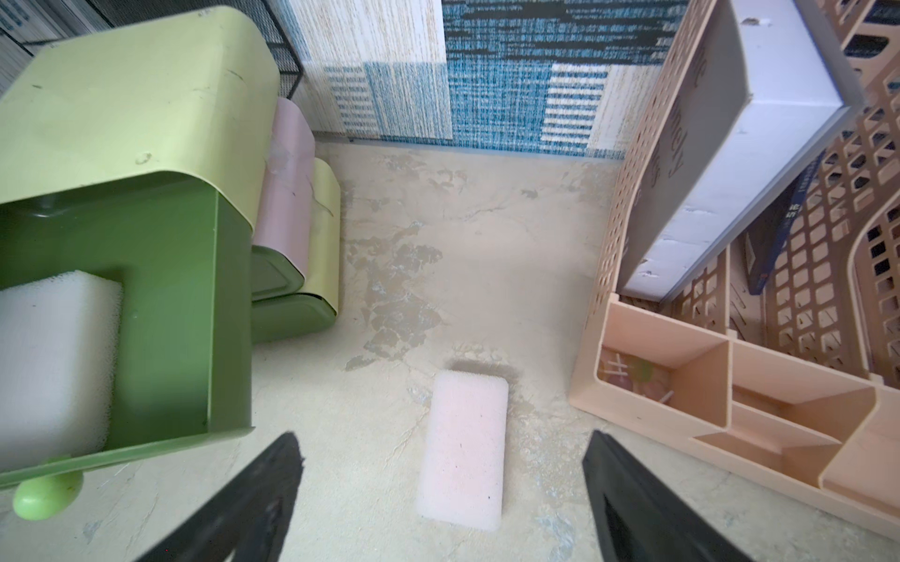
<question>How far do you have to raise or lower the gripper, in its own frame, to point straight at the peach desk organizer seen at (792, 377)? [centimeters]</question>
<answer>down by 7.6 cm</answer>
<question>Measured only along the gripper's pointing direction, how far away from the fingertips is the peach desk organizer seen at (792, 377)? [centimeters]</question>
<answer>11.6 cm</answer>
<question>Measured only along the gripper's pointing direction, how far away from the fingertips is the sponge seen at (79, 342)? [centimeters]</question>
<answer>10.0 cm</answer>
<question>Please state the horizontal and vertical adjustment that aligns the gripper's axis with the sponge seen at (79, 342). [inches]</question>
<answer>left by 9.3 in, down by 1.5 in</answer>
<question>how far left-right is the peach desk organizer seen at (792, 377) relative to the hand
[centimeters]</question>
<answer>right by 25.2 cm</answer>
